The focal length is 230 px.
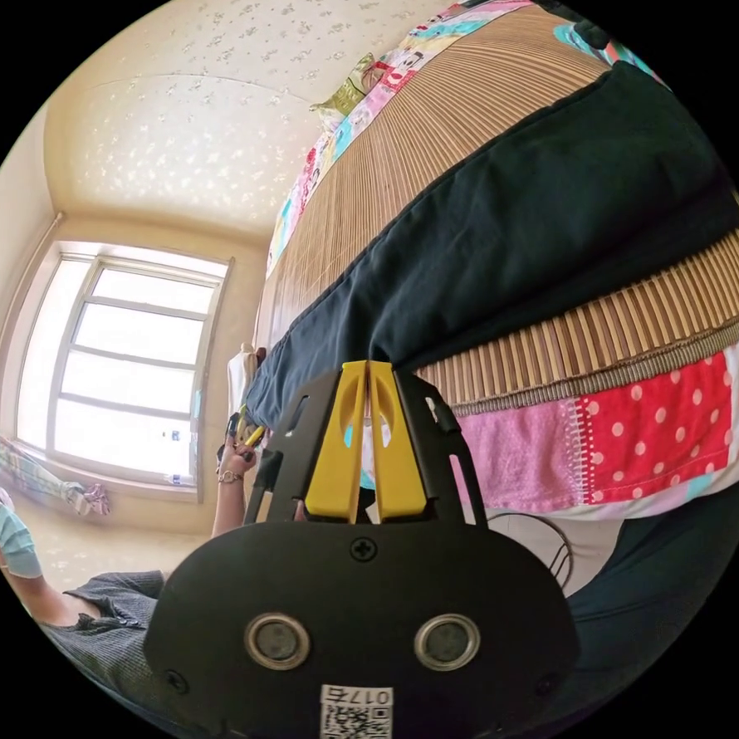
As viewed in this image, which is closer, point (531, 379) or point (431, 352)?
point (531, 379)

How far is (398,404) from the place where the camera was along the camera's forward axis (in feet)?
0.31

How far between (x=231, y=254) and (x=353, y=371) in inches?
90.91

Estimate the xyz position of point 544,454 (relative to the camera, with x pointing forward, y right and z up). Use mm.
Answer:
(130, 124, -59)

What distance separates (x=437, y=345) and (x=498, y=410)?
79mm

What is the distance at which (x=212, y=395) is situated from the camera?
1.50 meters

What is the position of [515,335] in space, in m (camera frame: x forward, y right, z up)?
(0.156, 0.111, 0.026)

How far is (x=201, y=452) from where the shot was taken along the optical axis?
4.406 feet

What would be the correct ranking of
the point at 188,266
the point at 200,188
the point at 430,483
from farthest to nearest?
1. the point at 188,266
2. the point at 200,188
3. the point at 430,483

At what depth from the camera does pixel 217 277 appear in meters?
1.78

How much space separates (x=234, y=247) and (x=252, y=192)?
0.59 m

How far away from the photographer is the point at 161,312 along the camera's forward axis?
4.864 feet

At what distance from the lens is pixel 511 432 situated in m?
0.15

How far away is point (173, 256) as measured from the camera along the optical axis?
1.46 meters

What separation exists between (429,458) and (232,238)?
97.42 inches

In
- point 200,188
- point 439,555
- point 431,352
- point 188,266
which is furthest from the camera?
point 188,266

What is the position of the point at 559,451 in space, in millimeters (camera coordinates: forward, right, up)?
(122, 131, -56)

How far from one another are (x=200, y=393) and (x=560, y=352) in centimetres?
193.2

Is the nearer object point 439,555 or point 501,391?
point 439,555

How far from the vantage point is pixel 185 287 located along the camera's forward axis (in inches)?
65.19

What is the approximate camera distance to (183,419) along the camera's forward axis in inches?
55.90

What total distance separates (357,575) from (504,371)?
166 millimetres

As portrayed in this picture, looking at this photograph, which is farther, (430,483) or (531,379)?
(531,379)
